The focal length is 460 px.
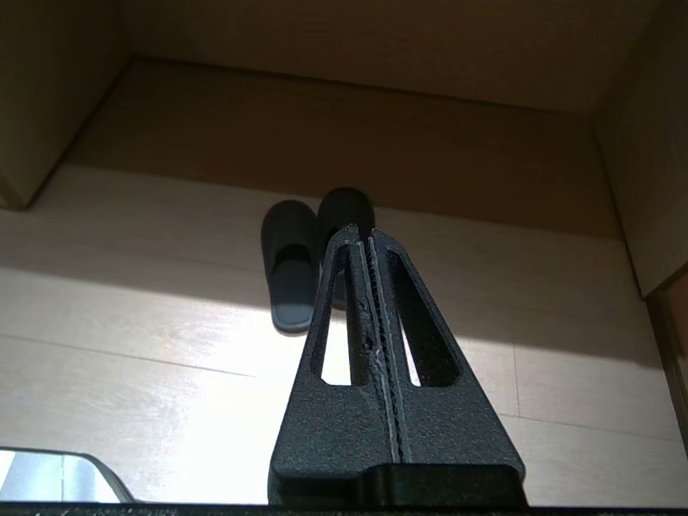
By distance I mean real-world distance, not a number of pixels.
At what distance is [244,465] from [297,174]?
571 mm

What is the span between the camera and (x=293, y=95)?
3.649ft

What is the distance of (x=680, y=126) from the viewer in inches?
32.19

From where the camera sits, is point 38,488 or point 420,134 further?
point 420,134

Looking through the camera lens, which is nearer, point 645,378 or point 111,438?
point 111,438

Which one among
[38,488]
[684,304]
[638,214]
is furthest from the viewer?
[638,214]

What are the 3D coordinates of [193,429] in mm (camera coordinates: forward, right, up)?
(673, -222, -253)

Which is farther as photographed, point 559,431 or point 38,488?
point 559,431

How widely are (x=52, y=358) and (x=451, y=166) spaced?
0.840 meters

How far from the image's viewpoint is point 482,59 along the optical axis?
1062mm

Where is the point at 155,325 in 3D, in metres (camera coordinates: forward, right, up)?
(0.760, -0.315, -0.113)

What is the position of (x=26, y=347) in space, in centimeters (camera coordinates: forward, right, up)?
(72.1, -51.1, -14.3)

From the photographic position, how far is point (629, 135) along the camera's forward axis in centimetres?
96.5

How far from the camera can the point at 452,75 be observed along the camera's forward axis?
110.0 centimetres

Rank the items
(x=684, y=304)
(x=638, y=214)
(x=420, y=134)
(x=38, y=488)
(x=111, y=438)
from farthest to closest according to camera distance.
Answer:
(x=420, y=134), (x=638, y=214), (x=684, y=304), (x=111, y=438), (x=38, y=488)

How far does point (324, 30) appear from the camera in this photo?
1.052 meters

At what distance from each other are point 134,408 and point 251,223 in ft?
1.267

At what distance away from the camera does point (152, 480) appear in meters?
0.629

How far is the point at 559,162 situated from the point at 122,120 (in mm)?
989

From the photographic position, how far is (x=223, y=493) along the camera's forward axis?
625 mm

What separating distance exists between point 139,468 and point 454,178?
787 millimetres

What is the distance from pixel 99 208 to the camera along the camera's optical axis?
2.910 ft

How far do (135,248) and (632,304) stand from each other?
36.06 inches
